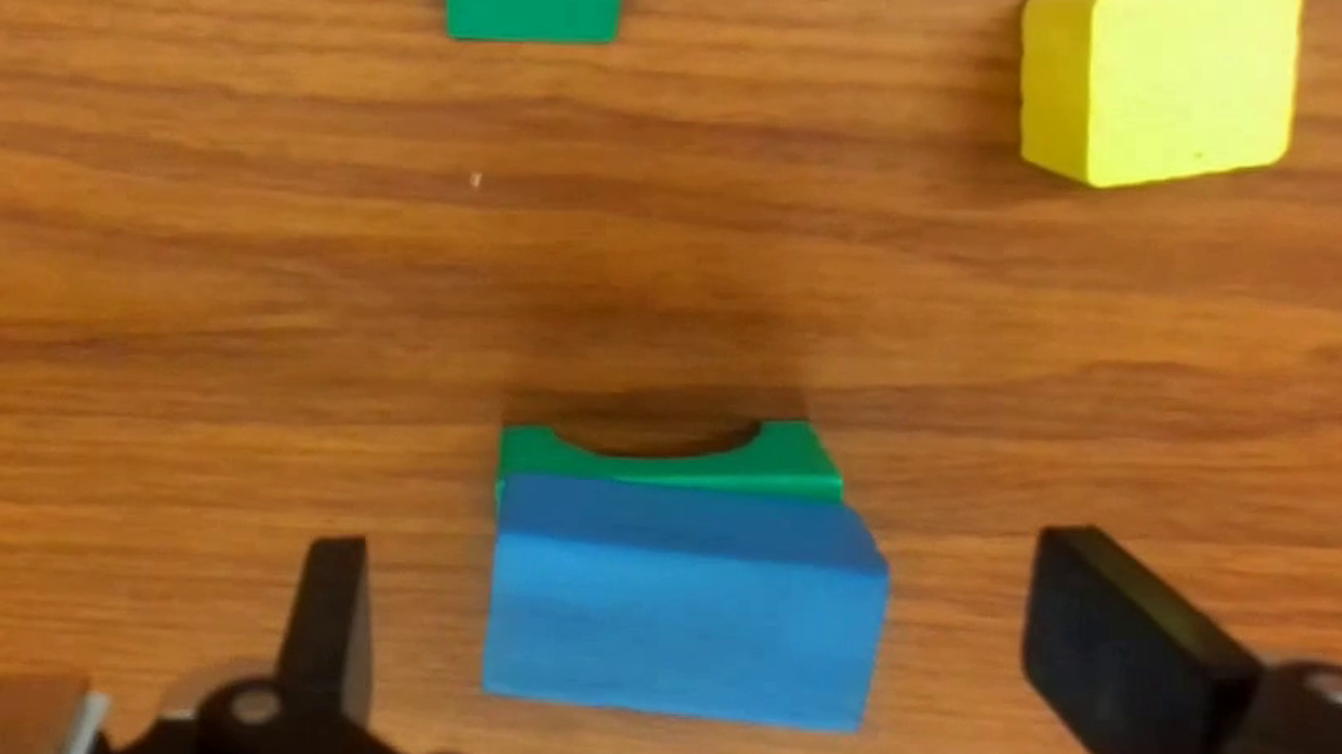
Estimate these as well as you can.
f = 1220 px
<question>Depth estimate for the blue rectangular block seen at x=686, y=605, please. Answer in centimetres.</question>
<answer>18.8 centimetres or so.</answer>
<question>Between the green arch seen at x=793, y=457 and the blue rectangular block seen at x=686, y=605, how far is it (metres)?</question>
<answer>Just about 0.047 metres.</answer>
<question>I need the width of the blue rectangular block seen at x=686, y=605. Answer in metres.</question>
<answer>It's about 0.038 metres across.</answer>
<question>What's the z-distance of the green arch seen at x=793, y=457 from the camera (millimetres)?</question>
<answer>Somewhere near 221 millimetres.</answer>
